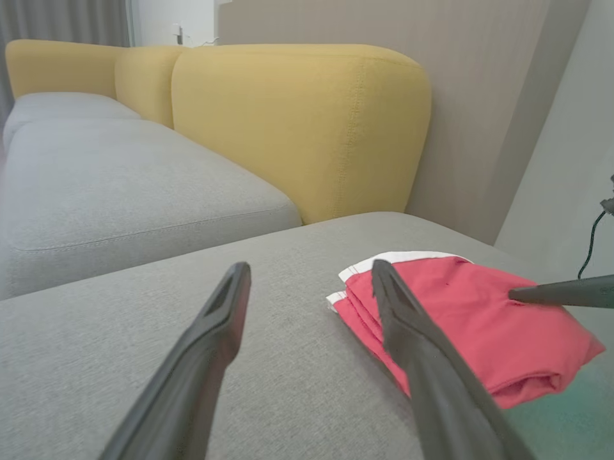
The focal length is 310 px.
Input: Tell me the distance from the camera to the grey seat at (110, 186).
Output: 60.3 centimetres
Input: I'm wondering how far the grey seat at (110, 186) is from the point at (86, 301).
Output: 37.7 centimetres
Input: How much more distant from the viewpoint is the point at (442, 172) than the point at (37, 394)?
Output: 62.8 centimetres
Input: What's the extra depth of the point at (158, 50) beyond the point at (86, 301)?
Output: 124.6 centimetres
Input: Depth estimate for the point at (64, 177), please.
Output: 63.1 centimetres
